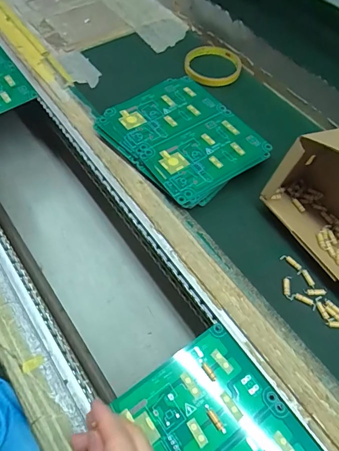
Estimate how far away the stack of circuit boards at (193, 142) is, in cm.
44.3
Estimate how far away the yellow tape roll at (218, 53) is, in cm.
53.5
